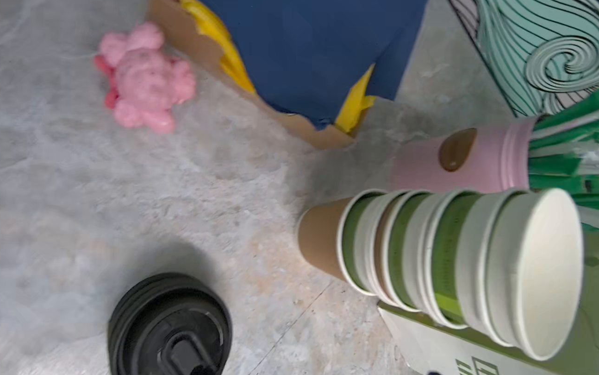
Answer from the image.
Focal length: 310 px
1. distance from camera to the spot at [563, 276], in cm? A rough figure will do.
Close to 18cm.
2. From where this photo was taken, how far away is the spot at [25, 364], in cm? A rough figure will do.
About 21cm.
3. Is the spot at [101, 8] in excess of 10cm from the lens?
yes
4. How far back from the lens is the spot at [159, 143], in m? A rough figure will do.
The depth is 0.27m.
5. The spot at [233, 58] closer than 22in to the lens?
yes
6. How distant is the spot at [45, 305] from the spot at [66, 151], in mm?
About 108mm apart.
